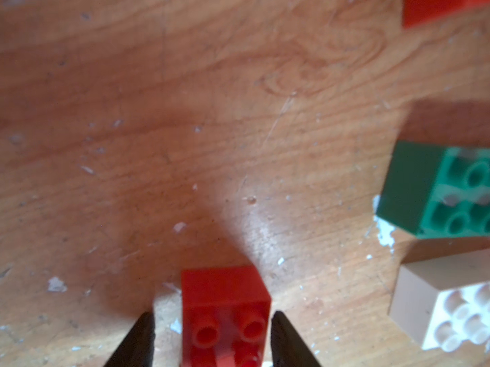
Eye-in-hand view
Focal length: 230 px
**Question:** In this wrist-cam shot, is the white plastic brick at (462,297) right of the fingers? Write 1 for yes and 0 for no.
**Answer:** 1

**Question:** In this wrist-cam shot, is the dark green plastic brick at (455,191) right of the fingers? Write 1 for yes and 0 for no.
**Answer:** 1

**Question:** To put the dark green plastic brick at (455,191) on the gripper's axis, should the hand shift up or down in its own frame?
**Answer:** Go up.

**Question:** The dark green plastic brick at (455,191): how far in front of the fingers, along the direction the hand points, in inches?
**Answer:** About 0.4 inches, forward only.

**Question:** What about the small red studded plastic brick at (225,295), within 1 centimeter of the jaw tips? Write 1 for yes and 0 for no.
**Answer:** 0

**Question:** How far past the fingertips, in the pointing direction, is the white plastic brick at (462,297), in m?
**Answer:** 0.007 meters forward.

